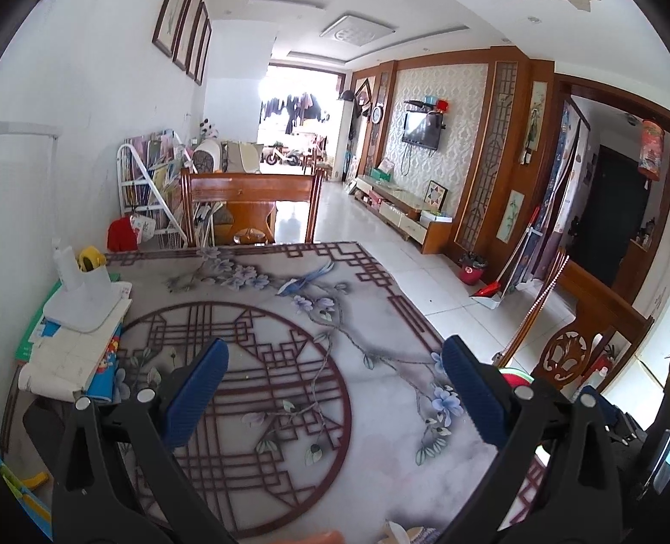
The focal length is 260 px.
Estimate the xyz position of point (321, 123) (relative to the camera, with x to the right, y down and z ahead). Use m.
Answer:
(-0.284, -3.043, 4.804)

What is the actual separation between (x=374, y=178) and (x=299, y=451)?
397.5cm

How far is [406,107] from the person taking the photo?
3106 mm

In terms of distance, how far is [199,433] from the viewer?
0.262m

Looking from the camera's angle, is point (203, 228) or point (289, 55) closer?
point (203, 228)

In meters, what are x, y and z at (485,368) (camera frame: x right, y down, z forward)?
(0.057, 0.037, 0.084)

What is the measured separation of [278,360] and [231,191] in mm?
495

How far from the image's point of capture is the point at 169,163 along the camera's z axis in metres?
1.153

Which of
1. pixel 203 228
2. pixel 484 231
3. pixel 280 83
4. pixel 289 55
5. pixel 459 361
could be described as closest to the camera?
pixel 459 361

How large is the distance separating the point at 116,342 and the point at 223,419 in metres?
0.240

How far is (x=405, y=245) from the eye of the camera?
2.771m

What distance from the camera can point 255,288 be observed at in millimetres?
550

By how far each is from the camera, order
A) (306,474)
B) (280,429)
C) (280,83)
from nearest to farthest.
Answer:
1. (306,474)
2. (280,429)
3. (280,83)

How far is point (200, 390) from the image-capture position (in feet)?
0.280

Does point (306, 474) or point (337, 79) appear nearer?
point (306, 474)

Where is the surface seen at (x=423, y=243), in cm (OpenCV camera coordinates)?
(91.8, -29.0, 262.0)

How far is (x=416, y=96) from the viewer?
288.7 cm

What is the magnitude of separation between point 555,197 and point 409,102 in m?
2.123

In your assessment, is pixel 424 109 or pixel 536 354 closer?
pixel 536 354

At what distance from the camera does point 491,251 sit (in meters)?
2.215

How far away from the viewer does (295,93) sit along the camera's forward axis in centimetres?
427.2

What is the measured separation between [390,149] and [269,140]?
2522 mm

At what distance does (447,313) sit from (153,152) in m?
2.121
